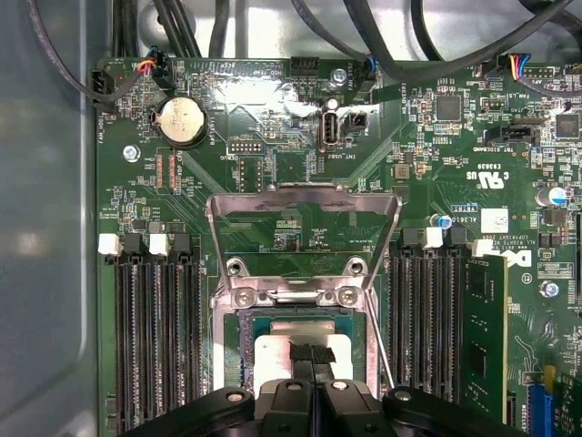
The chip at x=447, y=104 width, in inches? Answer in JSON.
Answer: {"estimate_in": 0.5}
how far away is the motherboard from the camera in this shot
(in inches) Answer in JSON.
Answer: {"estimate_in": 6.6}
